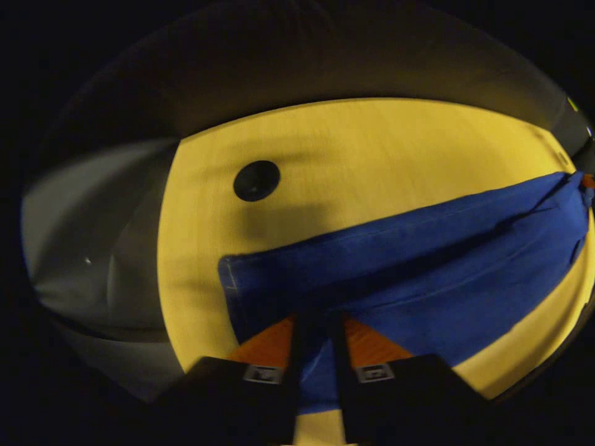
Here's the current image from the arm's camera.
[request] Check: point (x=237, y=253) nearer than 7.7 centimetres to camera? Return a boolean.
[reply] False
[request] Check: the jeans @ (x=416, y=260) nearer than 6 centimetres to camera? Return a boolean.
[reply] False
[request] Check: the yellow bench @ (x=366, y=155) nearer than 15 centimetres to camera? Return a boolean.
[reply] False
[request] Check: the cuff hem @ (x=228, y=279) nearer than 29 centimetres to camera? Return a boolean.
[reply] True
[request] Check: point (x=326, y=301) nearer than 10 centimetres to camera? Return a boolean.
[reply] False
